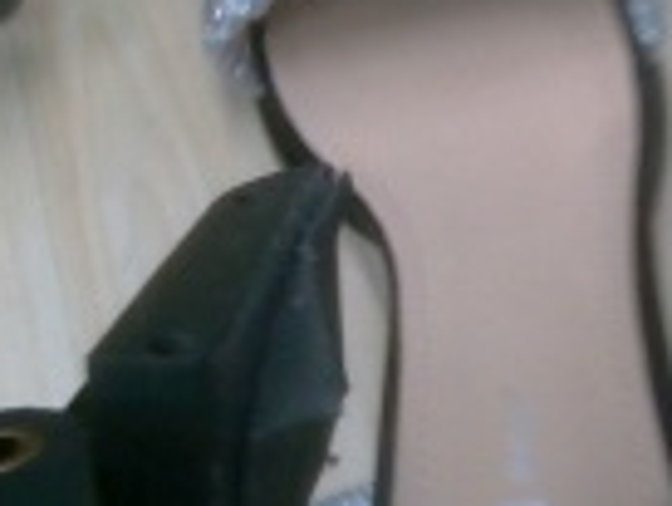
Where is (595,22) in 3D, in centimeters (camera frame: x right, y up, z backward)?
(5.8, 5.1, -22.9)

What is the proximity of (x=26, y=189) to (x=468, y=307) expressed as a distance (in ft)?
0.38

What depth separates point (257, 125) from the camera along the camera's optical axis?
25.3cm

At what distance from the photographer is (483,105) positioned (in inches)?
9.21

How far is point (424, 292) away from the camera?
0.743ft

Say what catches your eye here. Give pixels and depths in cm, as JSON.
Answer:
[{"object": "sandal", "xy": [478, 189], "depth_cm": 22.9}]

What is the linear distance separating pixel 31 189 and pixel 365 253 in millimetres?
87

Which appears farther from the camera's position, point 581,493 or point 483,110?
point 483,110

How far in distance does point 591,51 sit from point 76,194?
125 mm

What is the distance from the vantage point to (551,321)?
21.5 cm

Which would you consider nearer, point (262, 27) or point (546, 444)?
point (546, 444)

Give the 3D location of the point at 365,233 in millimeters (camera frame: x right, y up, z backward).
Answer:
(7, 4, -236)

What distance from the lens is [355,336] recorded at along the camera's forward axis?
231mm

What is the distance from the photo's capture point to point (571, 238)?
0.22 metres

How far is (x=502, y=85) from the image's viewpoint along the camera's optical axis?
0.23 meters

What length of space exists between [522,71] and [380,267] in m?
0.05

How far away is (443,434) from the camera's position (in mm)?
216
